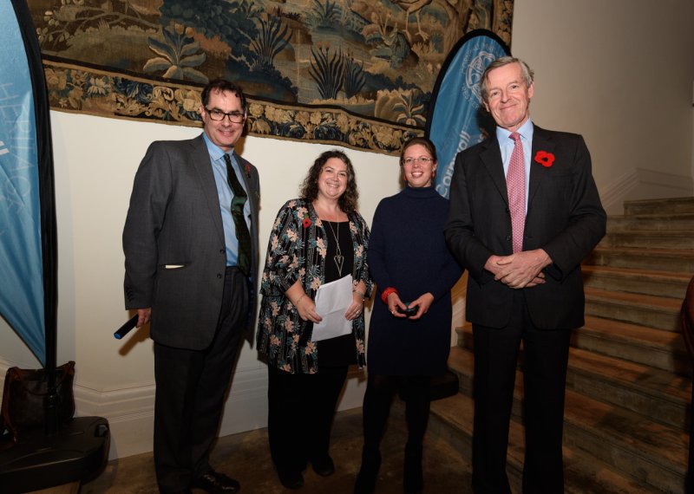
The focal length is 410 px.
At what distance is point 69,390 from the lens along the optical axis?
6.72 feet

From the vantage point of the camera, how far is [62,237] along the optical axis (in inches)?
82.7

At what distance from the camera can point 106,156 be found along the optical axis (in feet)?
6.97

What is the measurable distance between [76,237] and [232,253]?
0.95 metres

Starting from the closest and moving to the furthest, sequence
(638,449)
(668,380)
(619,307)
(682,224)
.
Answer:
(638,449), (668,380), (619,307), (682,224)

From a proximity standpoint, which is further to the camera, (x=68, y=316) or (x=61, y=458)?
(x=68, y=316)

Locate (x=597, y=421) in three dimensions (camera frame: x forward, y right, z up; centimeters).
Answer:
(203, 124, -86)

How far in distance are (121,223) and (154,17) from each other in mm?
1089

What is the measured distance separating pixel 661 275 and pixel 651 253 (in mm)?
379

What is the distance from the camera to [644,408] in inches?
80.7

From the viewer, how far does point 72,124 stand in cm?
204

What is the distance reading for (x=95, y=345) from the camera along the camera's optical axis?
7.22 ft

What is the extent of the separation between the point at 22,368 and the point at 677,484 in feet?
9.95

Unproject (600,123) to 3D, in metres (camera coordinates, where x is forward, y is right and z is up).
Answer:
(4.30, 2.66, 1.30)

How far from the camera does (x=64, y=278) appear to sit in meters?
2.12

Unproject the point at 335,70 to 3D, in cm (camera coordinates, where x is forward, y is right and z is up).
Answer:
(264, -8, 114)

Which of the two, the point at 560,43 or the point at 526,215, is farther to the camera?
the point at 560,43

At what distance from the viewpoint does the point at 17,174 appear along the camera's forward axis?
72.7 inches

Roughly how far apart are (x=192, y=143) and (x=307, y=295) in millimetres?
844

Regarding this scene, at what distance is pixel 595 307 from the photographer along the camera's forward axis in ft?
9.50

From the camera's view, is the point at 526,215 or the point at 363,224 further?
the point at 363,224

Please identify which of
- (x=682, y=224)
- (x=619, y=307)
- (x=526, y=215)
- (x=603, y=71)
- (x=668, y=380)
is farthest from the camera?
(x=603, y=71)

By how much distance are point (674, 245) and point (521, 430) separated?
222 cm
